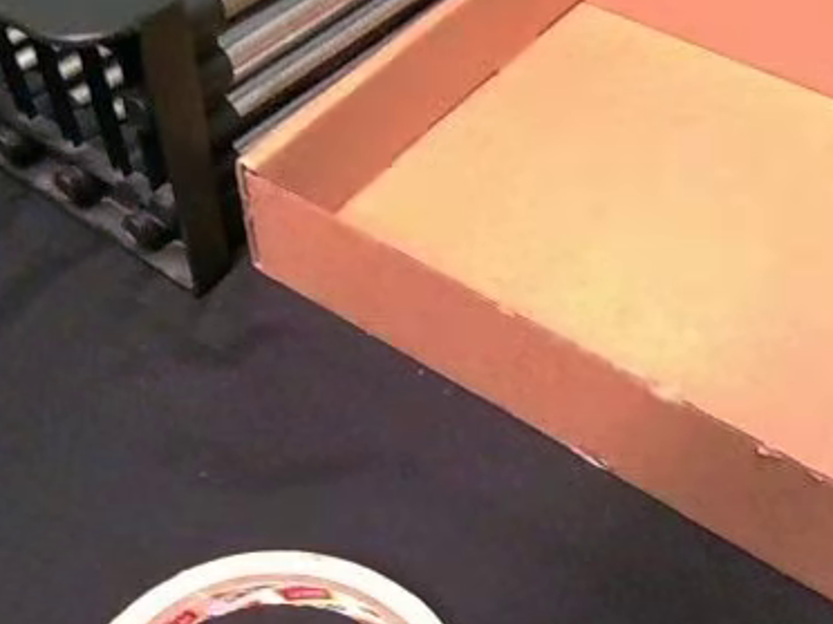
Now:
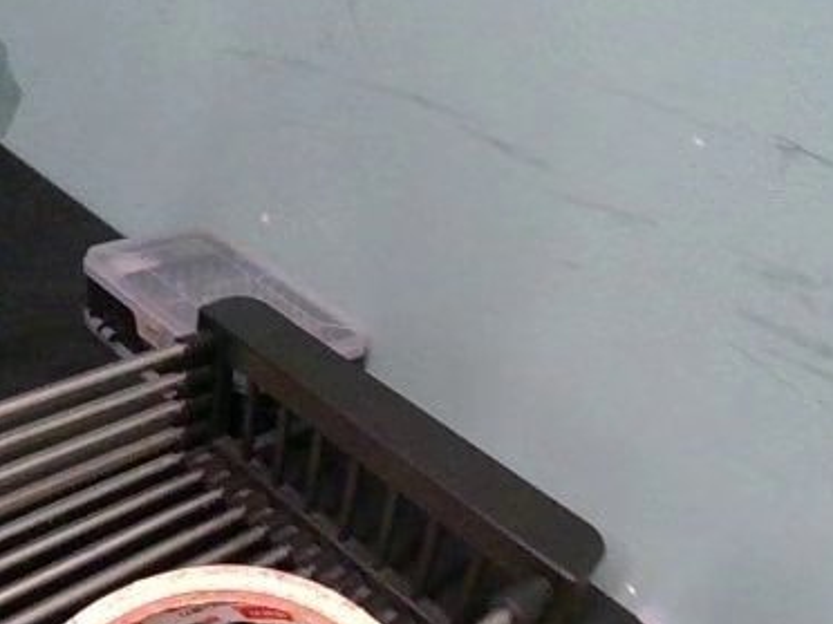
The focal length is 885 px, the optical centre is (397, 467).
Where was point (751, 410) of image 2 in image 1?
out of view
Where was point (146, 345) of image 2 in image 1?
out of view
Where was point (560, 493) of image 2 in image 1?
out of view
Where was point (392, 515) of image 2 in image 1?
out of view
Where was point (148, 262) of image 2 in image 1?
out of view
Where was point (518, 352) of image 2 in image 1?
out of view
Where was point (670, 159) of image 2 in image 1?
out of view
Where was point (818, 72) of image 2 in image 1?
out of view
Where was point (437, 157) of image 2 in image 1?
out of view
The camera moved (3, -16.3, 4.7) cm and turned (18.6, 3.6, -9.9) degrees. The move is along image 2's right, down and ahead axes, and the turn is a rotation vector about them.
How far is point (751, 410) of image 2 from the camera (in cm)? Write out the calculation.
In image 1: out of view, so can't triangulate
Depth: about 34.2 cm
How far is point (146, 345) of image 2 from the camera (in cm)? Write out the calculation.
In image 1: out of view, so can't triangulate
Depth: about 49.7 cm
